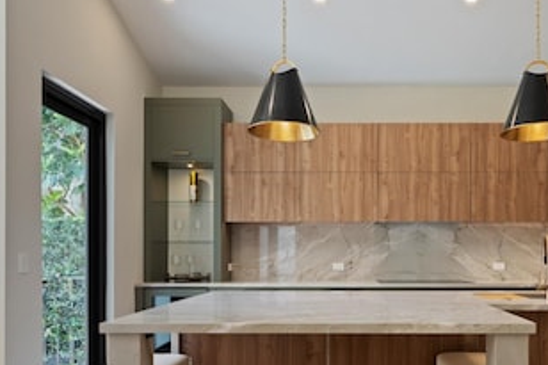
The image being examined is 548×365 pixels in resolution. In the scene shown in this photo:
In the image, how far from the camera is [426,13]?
448 cm

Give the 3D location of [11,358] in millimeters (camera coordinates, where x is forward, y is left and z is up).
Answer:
(3174, 1382, -948)

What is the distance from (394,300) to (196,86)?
11.8 ft

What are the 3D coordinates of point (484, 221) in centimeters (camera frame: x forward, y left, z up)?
(497, -190, -35)

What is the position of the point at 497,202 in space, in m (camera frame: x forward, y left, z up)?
(4.94, -2.00, -0.17)

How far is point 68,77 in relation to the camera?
3.93 meters

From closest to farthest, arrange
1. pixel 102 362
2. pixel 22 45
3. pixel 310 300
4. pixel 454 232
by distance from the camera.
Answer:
pixel 310 300 < pixel 22 45 < pixel 102 362 < pixel 454 232

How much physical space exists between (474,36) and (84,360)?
398cm

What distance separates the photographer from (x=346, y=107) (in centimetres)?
553

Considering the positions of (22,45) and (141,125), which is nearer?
(22,45)

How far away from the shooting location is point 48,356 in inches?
160

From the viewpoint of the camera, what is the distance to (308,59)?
5183 millimetres

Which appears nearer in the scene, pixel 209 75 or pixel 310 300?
pixel 310 300

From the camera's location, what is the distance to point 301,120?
2.68 meters

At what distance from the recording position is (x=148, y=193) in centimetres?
524

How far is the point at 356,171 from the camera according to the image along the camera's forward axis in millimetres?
5128

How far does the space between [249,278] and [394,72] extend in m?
2.36

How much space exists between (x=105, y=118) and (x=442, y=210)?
9.47ft

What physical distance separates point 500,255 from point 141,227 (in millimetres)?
3329

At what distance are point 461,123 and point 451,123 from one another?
10 centimetres

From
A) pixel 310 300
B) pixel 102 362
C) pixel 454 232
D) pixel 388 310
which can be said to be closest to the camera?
pixel 388 310

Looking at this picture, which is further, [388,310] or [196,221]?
[196,221]

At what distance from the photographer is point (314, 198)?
5145 millimetres
